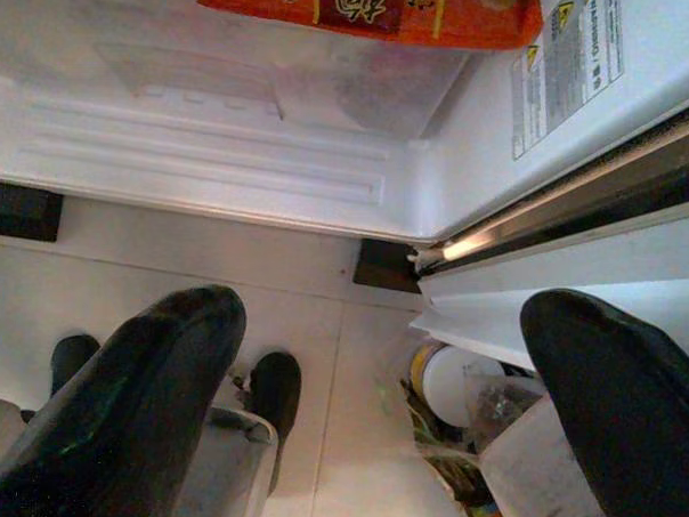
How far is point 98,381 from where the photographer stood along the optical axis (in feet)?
0.21

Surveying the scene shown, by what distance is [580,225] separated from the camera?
9.00 inches

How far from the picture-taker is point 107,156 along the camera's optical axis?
0.57 m

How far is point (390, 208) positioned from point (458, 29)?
0.990 ft

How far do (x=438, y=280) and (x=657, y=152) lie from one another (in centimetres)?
34.3

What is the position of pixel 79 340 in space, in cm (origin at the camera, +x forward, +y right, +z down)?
(62.6, -35.9, 11.1)

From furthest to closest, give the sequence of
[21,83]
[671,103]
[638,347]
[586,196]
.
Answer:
[21,83] > [586,196] > [671,103] > [638,347]

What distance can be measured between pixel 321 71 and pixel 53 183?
385 millimetres

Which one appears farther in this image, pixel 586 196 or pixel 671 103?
pixel 586 196

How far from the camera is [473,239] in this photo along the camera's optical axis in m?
0.43

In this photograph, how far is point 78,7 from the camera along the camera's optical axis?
1.255ft

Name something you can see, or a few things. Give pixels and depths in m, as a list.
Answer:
- white sticker [566,69]: 0.235 m
- floor tiles [155,274]: 0.648 m

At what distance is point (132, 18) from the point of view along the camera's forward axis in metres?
0.38

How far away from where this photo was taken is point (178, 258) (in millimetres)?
650

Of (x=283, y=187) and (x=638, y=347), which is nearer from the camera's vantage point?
(x=638, y=347)

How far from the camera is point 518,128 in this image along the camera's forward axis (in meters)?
0.30

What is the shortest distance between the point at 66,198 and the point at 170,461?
689 mm

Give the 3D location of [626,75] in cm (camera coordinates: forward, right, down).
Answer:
(18.3, 11.3, -7.3)
